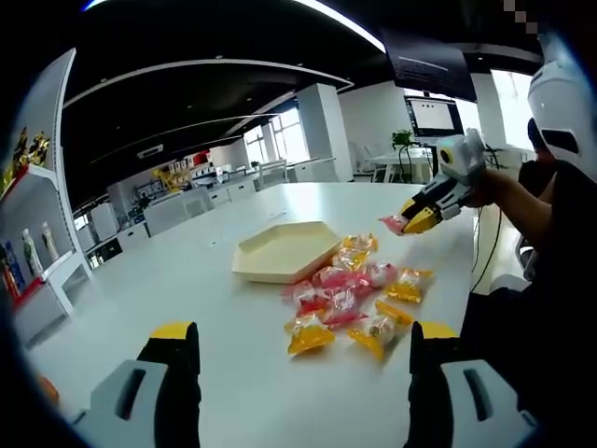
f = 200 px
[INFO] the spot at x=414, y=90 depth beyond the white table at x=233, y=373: 43.7 centimetres
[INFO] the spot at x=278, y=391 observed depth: 13.6 centimetres
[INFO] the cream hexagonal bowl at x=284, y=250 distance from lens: 39.8 centimetres
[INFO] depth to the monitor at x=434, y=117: 69.7 centimetres
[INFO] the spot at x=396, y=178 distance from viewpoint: 217.3 centimetres
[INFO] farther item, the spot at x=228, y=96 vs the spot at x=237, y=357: the spot at x=228, y=96
